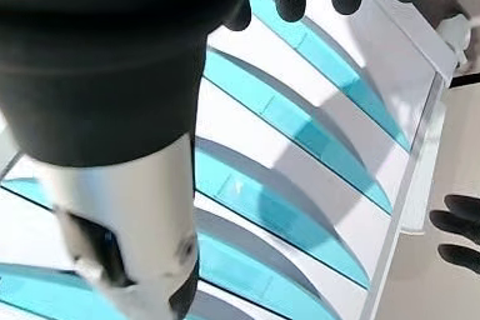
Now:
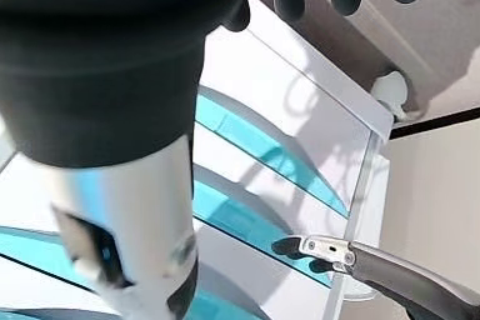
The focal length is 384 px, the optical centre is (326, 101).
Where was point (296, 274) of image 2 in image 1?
[366, 201]
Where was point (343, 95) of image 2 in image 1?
[413, 30]
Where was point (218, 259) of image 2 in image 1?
[295, 176]
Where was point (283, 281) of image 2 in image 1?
[351, 206]
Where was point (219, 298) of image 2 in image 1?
[296, 213]
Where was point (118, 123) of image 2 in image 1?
on the gripper
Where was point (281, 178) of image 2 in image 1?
[354, 106]
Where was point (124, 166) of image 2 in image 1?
on the gripper
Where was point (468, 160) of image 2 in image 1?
out of view
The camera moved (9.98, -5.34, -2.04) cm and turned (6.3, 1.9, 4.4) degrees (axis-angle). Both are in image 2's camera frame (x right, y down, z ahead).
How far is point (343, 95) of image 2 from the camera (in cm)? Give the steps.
Match in image 1: (413, 30)
Lens distortion: small
Without the rotation = (413, 30) rotated by (-6.3, -1.9, -4.4) degrees = (395, 67)
Parallax in x = 395 - 343 = 52 px
Pixels from centre = 395 - 326 = 69 px
Depth = (focal length · move right - pixels from centre · move ahead) / parallax = (384 · 9.98 - 69 · (-2.04)) / 52 = (3832.32 - (-140.76)) / 52 = 3973.08 / 52 = 76.4 cm
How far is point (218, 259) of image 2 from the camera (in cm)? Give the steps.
Match in image 1: (295, 176)
Lens distortion: small
Without the rotation = (295, 176) rotated by (-6.3, -1.9, -4.4) degrees = (289, 224)
Parallax in x = 289 - 218 = 71 px
Pixels from centre = 289 - 326 = -37 px
Depth = (focal length · move right - pixels from centre · move ahead) / parallax = (384 · 9.98 - (-37) · (-2.04)) / 71 = (3832.32 - 75.48) / 71 = 3756.84 / 71 = 52.9 cm
